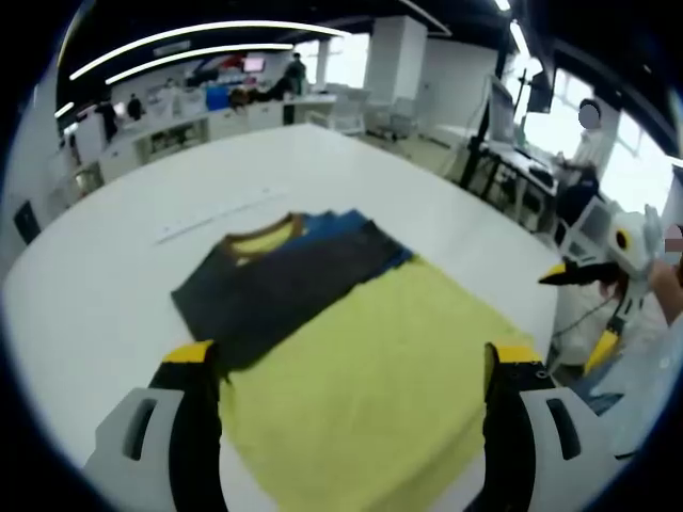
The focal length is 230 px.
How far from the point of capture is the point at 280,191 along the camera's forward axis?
0.46 meters

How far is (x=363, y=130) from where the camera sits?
222.8 cm

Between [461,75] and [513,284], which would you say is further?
[461,75]

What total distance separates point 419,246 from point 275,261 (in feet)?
0.77

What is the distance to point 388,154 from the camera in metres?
0.75

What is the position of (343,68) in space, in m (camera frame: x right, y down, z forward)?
(-0.155, -4.132, 3.938)

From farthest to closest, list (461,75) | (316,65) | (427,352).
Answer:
(316,65) > (461,75) > (427,352)

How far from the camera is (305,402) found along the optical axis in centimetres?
17.8

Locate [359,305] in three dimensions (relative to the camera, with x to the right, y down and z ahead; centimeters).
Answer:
(1.1, 6.7, 27.2)

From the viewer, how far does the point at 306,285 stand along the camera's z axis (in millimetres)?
282

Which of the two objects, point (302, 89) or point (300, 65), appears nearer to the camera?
point (302, 89)

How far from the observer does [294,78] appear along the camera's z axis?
271.0 cm

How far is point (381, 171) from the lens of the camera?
61.0 cm

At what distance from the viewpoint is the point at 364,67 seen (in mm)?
3627

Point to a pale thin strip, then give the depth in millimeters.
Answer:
(219, 212), 383 millimeters

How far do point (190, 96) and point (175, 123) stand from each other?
30.7 cm

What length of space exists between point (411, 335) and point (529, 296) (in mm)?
266

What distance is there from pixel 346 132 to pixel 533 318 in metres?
2.25

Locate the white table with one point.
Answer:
(95, 278)
